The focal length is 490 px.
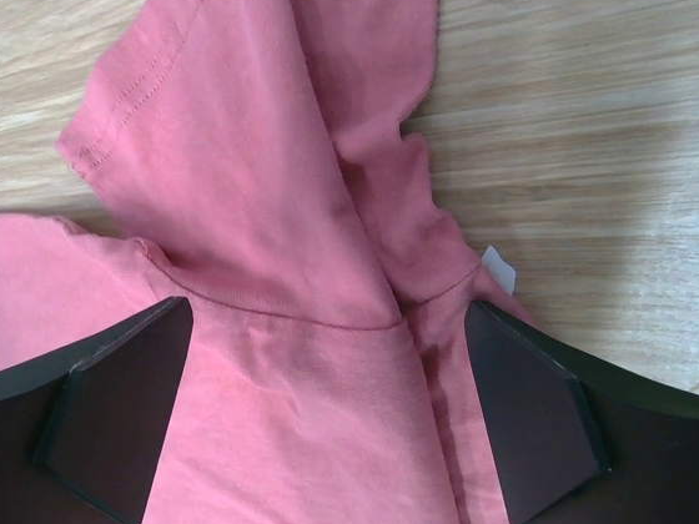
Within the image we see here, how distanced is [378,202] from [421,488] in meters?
0.099

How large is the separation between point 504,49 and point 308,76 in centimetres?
5.5

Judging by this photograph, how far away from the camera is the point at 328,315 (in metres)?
0.163

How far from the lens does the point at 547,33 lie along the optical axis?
126 millimetres

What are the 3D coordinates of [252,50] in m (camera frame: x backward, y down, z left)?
(-0.146, -0.064, 0.029)

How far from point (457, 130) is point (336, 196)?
0.132 feet

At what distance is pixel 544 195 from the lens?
13.8cm

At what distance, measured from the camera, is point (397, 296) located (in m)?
0.157

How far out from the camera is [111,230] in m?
0.216

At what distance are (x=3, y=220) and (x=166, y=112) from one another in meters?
0.135

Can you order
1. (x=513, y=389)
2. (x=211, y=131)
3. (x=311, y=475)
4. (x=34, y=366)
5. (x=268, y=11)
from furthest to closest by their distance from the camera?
(x=311, y=475) > (x=211, y=131) > (x=268, y=11) > (x=513, y=389) > (x=34, y=366)

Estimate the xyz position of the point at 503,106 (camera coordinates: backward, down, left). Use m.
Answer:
(-0.135, -0.043, -0.043)

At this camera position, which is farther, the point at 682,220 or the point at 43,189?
the point at 43,189

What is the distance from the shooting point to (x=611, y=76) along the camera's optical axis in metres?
0.123

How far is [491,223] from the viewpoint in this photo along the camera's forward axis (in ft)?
0.481

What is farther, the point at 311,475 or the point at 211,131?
the point at 311,475

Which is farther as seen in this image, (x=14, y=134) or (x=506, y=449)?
(x=14, y=134)

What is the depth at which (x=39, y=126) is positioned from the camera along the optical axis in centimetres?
21.4

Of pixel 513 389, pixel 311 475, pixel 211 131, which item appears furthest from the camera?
pixel 311 475

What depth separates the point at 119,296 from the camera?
0.730ft

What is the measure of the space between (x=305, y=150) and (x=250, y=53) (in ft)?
0.124

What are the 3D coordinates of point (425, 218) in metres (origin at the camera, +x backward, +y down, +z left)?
(-0.148, -0.013, -0.023)

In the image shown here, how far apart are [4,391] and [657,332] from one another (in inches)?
6.00
